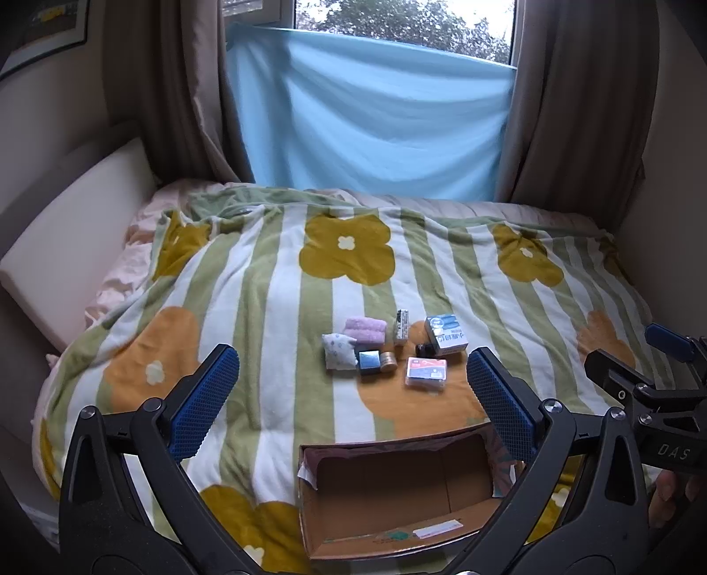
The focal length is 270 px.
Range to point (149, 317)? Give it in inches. 18.9
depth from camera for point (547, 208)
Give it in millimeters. 944
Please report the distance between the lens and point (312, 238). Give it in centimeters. 76.7
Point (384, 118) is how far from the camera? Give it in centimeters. 76.7
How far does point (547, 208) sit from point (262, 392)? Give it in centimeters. 125.7
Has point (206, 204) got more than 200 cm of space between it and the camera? No
